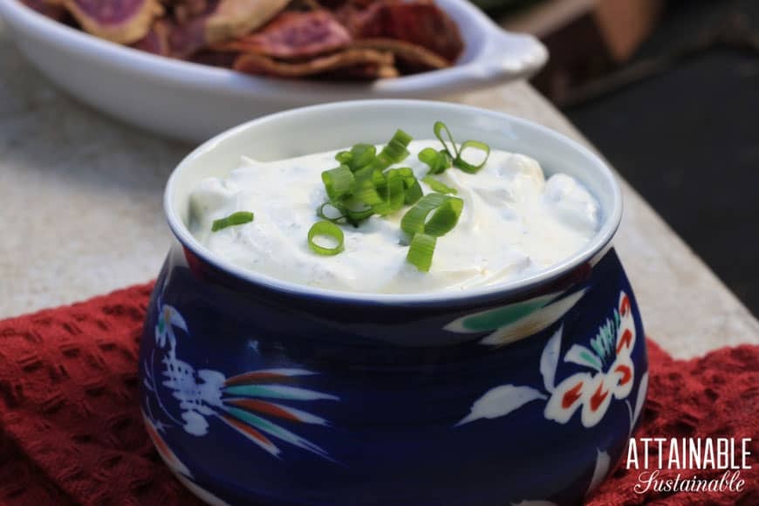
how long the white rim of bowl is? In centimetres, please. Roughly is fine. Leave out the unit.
9
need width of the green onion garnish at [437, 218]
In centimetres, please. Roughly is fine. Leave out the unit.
1
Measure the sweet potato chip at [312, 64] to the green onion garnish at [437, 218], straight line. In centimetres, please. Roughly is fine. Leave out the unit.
19
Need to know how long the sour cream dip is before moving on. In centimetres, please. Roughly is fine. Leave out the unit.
9
